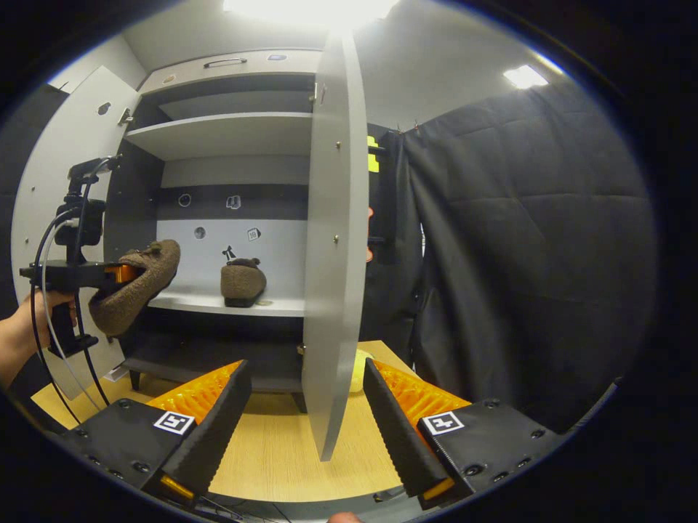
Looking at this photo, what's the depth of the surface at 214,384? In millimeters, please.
Roughly 94 mm from the viewpoint.

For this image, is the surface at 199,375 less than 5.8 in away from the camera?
no

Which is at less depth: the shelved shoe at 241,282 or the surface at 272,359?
It's the shelved shoe at 241,282.

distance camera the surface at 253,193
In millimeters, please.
Around 627 mm.

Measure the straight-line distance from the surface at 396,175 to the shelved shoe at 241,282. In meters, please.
They're about 1.086 m apart.

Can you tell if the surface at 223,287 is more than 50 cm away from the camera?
no

